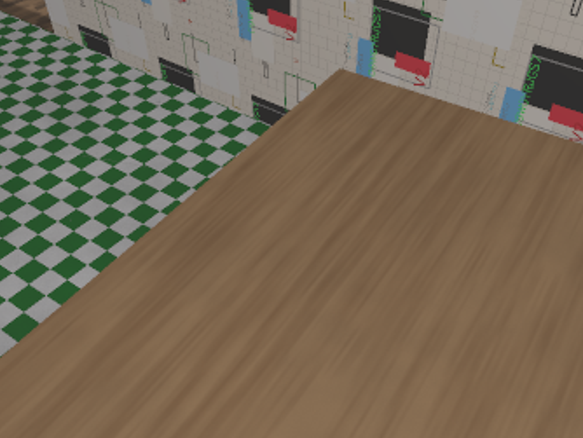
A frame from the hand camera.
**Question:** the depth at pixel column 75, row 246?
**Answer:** about 36 centimeters

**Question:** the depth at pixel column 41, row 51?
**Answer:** about 54 centimeters

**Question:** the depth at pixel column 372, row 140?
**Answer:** about 44 centimeters

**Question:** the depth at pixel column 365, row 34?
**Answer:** about 66 centimeters

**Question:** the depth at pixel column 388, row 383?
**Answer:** about 29 centimeters

